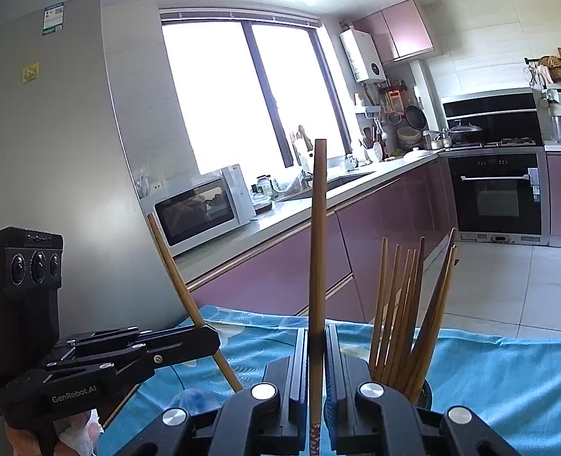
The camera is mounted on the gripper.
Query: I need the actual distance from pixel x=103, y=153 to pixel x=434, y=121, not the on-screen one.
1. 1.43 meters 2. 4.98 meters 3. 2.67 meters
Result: 3.
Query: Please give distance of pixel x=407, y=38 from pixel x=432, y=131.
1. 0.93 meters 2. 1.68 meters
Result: 1.
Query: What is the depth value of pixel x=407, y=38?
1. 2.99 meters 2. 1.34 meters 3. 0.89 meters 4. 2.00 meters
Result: 4.
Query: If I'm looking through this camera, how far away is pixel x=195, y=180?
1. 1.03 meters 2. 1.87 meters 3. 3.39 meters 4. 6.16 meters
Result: 1.
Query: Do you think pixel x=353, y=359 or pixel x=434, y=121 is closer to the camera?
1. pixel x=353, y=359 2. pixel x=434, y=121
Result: 1.
